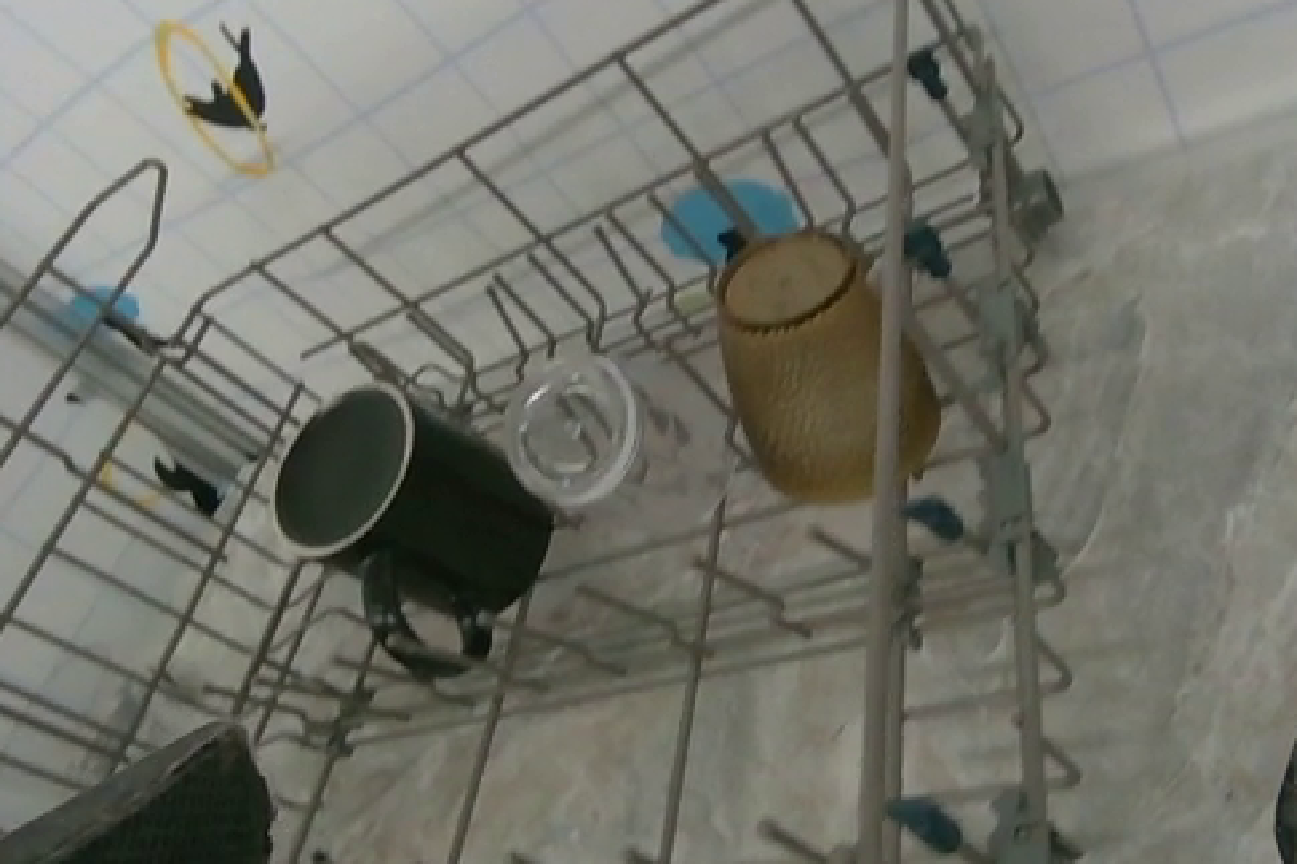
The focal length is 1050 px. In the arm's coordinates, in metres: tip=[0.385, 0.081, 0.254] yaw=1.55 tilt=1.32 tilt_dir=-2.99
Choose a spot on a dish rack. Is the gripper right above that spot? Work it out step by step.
Dish rack: pixel (894, 153)
Where the gripper would land: below the picture
Gap right in the picture ≈ -0.006 m
Gap up in the picture ≈ 0.223 m
Picture right, in the arm's axes = (cos(yaw), sin(yaw)) = (cos(1.55), sin(1.55)) = (0.021, 1.000)
Picture up, in the arm's axes = (-sin(yaw), cos(yaw)) = (-1.000, 0.021)
Move = gap right × picture right + gap up × picture up = -0.006 × (0.021, 1.000) + 0.223 × (-1.000, 0.021) = (-0.223, -0.001) m
Target = tip + move = (0.385, 0.081) + (-0.223, -0.001) = (0.162, 0.080) m
Length of the move = √((-0.223)² + (-0.001)²) = 0.223 m
Lined up (within 0.02 m)? 0.223 ≥ 0.02, so no
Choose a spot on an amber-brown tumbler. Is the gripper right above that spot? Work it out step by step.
Amber-brown tumbler: pixel (819, 367)
Where the gripper would land: below the picture
Gap right in the picture ≈ -0.060 m
Gap up in the picture ≈ 0.208 m
Picture right, in the arm's axes = (cos(yaw), sin(yaw)) = (cos(1.55), sin(1.55)) = (0.021, 1.000)
Picture up, in the arm's axes = (-sin(yaw), cos(yaw)) = (-1.000, 0.021)
Move = gap right × picture right + gap up × picture up = -0.060 × (0.021, 1.000) + 0.208 × (-1.000, 0.021) = (-0.209, -0.056) m
Target = tip + move = (0.385, 0.081) + (-0.209, -0.056) = (0.176, 0.025) m
Length of the move = √((-0.209)² + (-0.056)²) = 0.216 m
Lined up (within 0.02 m)? 0.216 ≥ 0.02, so no
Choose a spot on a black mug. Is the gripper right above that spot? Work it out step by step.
Black mug: pixel (418, 506)
Where the gripper would land: below the picture
Gap right in the picture ≈ -0.247 m
Gap up in the picture ≈ 0.233 m
Picture right, in the arm's axes = (cos(yaw), sin(yaw)) = (cos(1.55), sin(1.55)) = (0.021, 1.000)
Picture up, in the arm's axes = (-sin(yaw), cos(yaw)) = (-1.000, 0.021)
Move = gap right × picture right + gap up × picture up = -0.247 × (0.021, 1.000) + 0.233 × (-1.000, 0.021) = (-0.238, -0.242) m
Target = tip + move = (0.385, 0.081) + (-0.238, -0.242) = (0.147, -0.161) m
Length of the move = √((-0.238)² + (-0.242)²) = 0.339 m
Lined up (within 0.02 m)? 0.339 ≥ 0.02, so no
